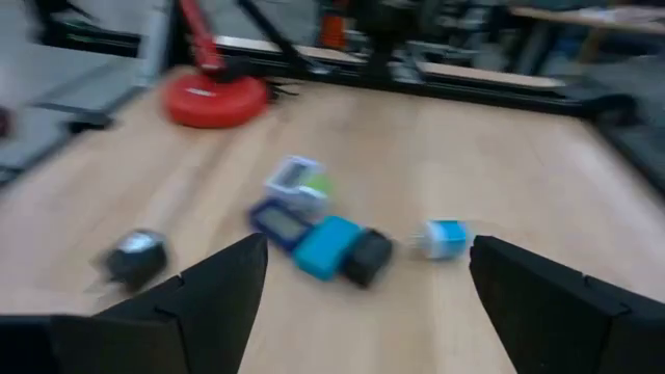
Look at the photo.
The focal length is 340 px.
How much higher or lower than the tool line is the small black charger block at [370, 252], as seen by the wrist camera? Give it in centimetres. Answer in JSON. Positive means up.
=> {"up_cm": -8.6}
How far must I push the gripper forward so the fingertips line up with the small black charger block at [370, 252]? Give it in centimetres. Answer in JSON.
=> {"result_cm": 14.0}
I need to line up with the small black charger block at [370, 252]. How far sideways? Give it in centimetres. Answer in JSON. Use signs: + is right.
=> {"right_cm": 1.8}
